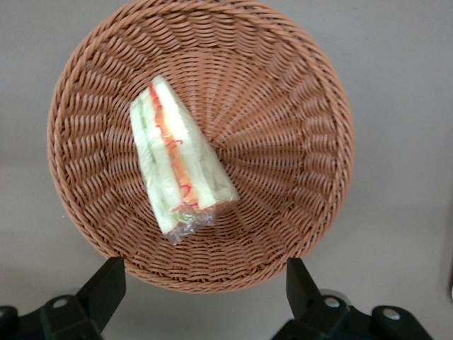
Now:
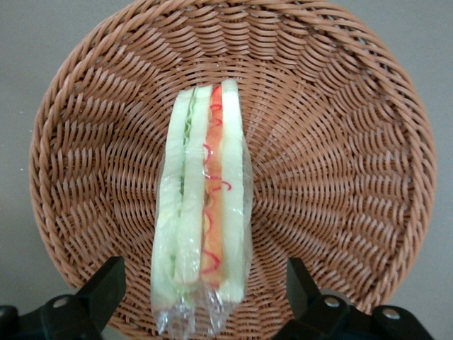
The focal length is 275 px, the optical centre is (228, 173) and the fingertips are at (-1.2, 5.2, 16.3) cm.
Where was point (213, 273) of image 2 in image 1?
[189, 194]
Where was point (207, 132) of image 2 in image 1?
[154, 117]
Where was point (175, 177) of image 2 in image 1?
[146, 155]
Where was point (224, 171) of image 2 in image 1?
[174, 135]
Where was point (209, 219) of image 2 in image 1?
[175, 167]
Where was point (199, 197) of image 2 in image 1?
[166, 158]
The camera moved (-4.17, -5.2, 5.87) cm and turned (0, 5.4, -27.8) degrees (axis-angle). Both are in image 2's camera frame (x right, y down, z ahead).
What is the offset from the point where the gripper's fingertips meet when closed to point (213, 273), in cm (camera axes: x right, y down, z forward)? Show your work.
Same point in image 1: (189, 194)
Lens distortion: small
Corrected for the turn = (189, 194) rotated by (0, -5.4, 27.8) degrees = (158, 167)
Shift in y = 167 - 273 = -106 px
Pixels from centre = 167 - 173 = -6 px
Depth = (focal length * move down - pixels from centre * move ahead) / shift = (275 * (-5.2) - (-6) * 5.87) / (-106) = (-1430 - (-35.22)) / (-106) = -1394.78 / (-106) = 13.2 cm
Right of the camera = (x - centre x) * depth / focal length = (213 - 228) * 13.2 / 275 = -0.7 cm
Down from the camera = (y - centre y) * depth / focal length = (273 - 173) * 13.2 / 275 = 4.8 cm
From the fingertips = (right, down, depth) - fingertips = (-0.7, 4.8, 13.2) - (-1.2, 5.2, 16.3) = (0.5, -0.4, -3.1) cm
Is that point where the fingertips would close? maybe
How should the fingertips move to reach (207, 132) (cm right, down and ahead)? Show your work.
Same point in image 1: (154, 117)
Lens distortion: small
Corrected for the turn = (154, 117) rotated by (0, -5.4, 27.8) degrees = (162, 81)
Shift in y = 81 - 132 = -51 px
Pixels from centre = 81 - 173 = -92 px
Depth = (focal length * move down - pixels from centre * move ahead) / shift = (275 * (-5.2) - (-92) * 5.87) / (-51) = (-1430 - (-540.04)) / (-51) = -889.96 / (-51) = 17.5 cm
Right of the camera = (x - centre x) * depth / focal length = (207 - 228) * 17.5 / 275 = -1.3 cm
Down from the camera = (y - centre y) * depth / focal length = (132 - 173) * 17.5 / 275 = -2.6 cm
From the fingertips = (right, down, depth) - fingertips = (-1.3, -2.6, 17.5) - (-1.2, 5.2, 16.3) = (-0.1, -7.8, 1.2) cm
Is that point where the fingertips would close? no
